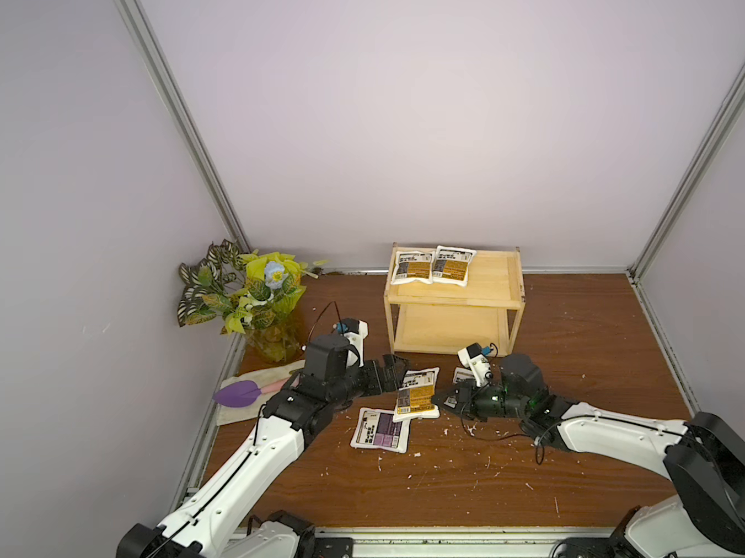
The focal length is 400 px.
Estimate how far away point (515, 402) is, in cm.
71.0
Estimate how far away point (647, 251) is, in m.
1.187
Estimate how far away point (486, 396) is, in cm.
73.8
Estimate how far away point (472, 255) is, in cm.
95.0
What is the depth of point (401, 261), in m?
0.951
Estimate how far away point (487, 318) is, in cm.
109.9
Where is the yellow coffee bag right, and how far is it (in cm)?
(411, 266), 93.6 cm
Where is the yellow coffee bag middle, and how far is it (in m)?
(451, 264), 0.930 m
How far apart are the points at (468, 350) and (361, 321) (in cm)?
22.2
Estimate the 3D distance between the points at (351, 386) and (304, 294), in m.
0.362
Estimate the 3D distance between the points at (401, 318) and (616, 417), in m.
0.648
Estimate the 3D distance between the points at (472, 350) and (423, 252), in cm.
29.5
